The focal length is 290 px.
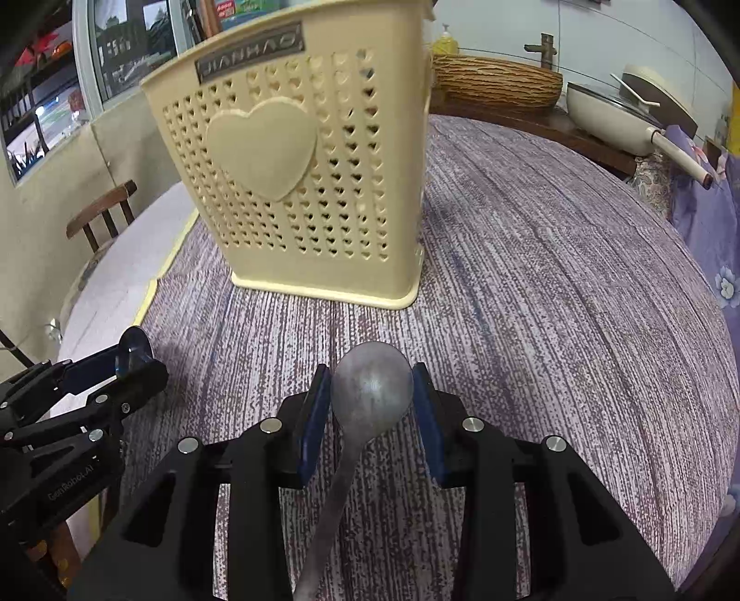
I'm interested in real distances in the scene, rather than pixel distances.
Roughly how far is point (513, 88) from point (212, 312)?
2.440ft

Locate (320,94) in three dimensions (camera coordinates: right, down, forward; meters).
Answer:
(-0.018, -0.073, 0.081)

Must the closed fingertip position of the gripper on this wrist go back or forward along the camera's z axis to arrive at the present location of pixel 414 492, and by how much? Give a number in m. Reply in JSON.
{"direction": "back", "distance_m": 0.030}

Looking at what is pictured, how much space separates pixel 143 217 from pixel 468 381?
45.1 cm

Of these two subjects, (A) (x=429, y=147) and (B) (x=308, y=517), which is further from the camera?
(A) (x=429, y=147)

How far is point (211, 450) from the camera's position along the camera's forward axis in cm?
6.9

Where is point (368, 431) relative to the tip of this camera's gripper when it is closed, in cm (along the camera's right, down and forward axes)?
(-0.2, 1.9, -1.8)

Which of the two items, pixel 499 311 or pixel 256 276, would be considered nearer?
pixel 499 311

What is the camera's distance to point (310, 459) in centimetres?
7.3

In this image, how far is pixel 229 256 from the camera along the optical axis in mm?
173

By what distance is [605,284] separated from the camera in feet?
0.532

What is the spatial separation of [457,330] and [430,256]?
62 mm

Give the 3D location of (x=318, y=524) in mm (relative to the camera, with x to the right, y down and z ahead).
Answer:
(-22, 95, 91)

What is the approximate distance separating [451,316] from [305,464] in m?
0.117

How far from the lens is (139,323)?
173 millimetres

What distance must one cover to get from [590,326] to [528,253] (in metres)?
0.073

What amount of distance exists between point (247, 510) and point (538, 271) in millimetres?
207

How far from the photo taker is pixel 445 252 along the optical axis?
0.641ft

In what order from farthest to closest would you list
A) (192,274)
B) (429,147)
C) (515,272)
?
(429,147)
(192,274)
(515,272)

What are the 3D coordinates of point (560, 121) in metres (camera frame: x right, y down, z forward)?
(0.511, -0.478, 0.522)

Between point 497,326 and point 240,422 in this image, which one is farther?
point 497,326

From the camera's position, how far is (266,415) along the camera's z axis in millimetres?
126

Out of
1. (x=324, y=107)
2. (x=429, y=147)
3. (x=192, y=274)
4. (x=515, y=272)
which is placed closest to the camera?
(x=324, y=107)

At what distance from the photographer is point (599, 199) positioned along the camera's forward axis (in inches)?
9.67

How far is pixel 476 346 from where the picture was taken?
0.144 metres

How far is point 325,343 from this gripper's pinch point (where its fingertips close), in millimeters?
38

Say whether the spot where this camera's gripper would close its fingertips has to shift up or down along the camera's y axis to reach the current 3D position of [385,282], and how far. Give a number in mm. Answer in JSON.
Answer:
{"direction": "up", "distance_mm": 46}
